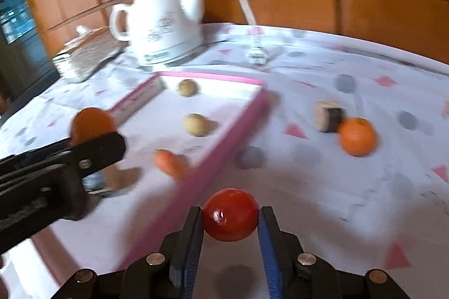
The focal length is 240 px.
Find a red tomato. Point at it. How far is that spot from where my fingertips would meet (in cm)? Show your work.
Where the fingertips would meet: pixel (231, 214), depth ≈ 12.9 cm
Red tomato: pixel (231, 211), depth ≈ 11.6 cm
Forward = object depth - fingertip depth = 11.6 - 12.9 = -1.3 cm
Right of the fingertips ≈ 0.0 cm
Down from the fingertips ≈ -0.5 cm
Distance = sqrt(forward^2 + right^2 + down^2) = sqrt((-1.3)^2 + 0.0^2 + (-0.5)^2) = 1.4 cm
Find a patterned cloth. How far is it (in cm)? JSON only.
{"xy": [430, 173], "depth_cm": 19.0}
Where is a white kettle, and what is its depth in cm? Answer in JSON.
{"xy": [164, 31], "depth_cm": 39.8}
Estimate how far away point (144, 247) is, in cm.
16.0
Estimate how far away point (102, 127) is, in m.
0.139
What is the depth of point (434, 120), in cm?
23.6
